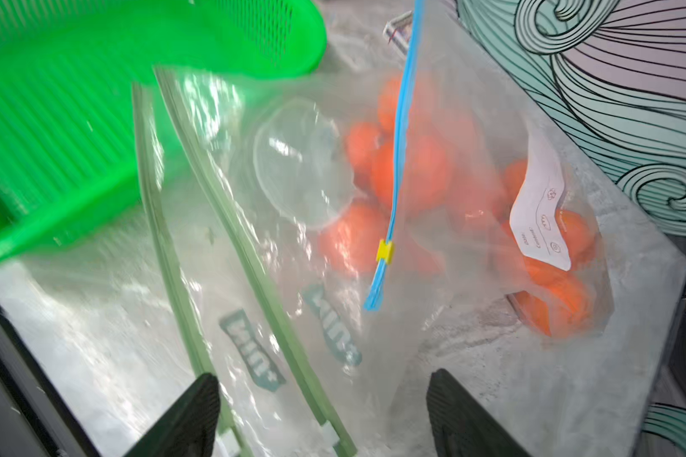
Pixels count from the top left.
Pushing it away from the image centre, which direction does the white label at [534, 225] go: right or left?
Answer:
Right.
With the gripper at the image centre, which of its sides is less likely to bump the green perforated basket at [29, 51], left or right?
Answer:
Right.
